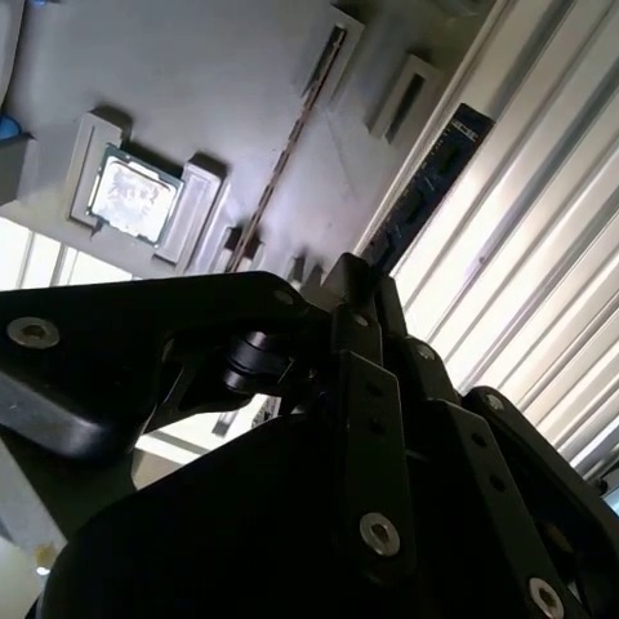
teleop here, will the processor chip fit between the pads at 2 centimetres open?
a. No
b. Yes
a
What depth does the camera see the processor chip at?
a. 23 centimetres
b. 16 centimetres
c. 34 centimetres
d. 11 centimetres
a
